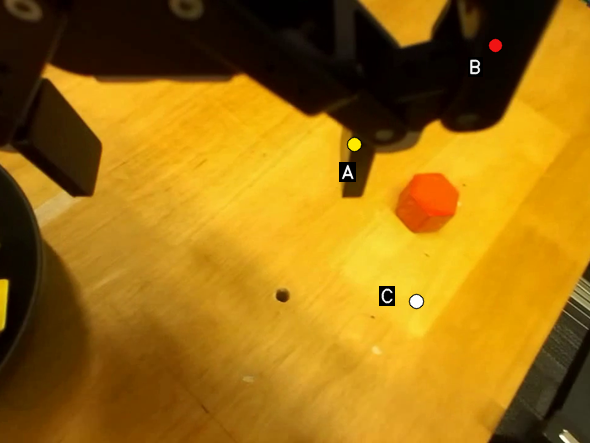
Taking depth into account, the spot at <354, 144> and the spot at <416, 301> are 21.1 centimetres apart.
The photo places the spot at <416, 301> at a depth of 30.8 centimetres.
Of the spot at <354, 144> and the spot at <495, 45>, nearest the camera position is the spot at <495, 45>.
